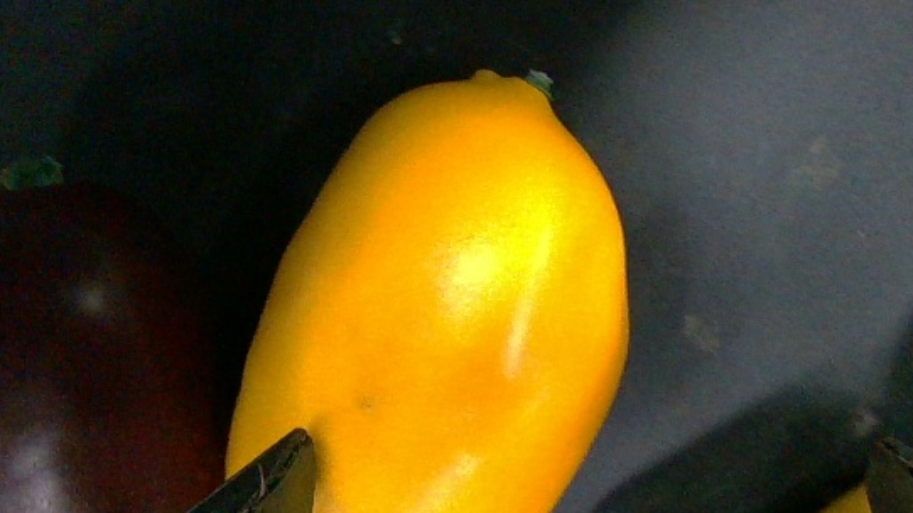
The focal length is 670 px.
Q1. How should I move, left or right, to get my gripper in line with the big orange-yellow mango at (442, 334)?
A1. left

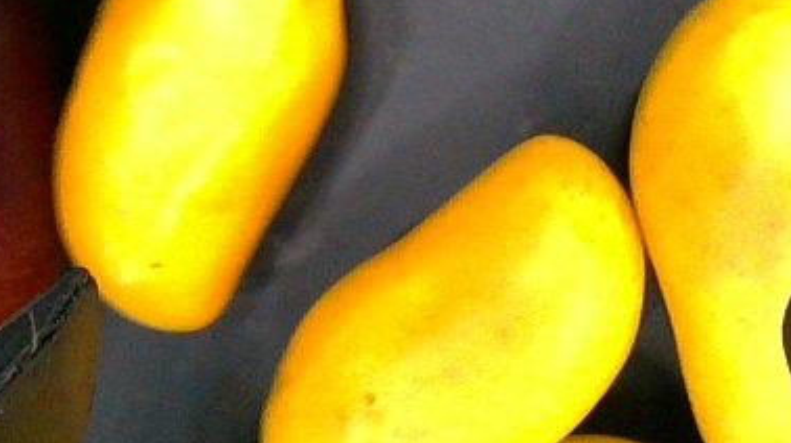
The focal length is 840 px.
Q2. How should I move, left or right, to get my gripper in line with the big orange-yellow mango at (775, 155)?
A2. right

